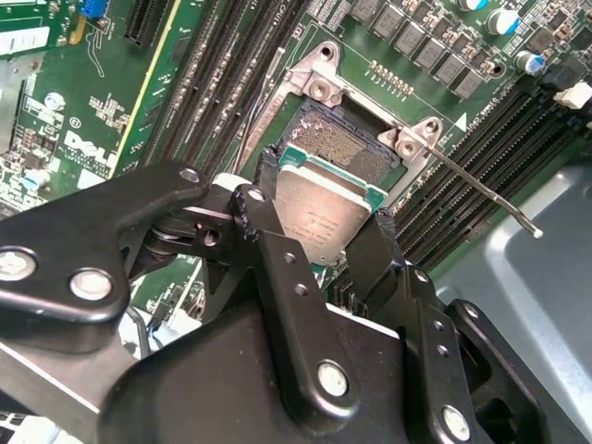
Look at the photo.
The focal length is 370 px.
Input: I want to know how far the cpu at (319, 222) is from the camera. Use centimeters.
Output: 15.1 cm
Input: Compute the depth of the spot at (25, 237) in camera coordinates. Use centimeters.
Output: 6.2 cm
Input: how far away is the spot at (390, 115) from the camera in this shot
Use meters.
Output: 0.159 m
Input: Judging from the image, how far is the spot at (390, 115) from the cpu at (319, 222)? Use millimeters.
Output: 57 mm
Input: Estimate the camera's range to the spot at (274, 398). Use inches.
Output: 2.4 in
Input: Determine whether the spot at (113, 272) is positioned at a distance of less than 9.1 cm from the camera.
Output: Yes
